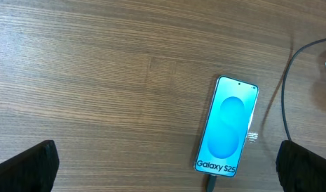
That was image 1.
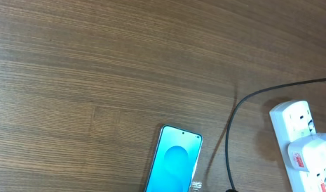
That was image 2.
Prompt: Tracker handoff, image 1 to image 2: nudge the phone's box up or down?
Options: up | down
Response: down

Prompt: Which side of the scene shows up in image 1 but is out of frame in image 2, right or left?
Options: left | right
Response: left

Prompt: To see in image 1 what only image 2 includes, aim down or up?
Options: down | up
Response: up

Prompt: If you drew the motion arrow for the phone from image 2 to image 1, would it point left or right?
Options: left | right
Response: right

